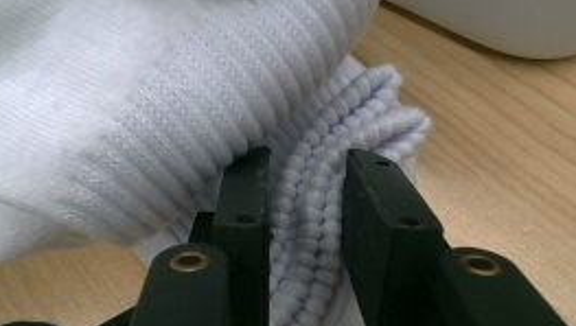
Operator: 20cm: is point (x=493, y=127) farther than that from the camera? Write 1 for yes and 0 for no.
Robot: 0
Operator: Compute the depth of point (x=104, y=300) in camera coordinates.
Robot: 12.7cm
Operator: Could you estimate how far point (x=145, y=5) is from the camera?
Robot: 7.9cm
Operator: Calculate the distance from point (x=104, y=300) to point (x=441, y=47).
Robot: 13.5cm
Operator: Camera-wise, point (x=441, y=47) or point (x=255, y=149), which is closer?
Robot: point (x=255, y=149)
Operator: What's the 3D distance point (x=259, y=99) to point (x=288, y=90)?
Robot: 0.6cm
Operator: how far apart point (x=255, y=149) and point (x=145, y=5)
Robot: 3.3cm
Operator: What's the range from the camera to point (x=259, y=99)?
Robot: 9.2cm
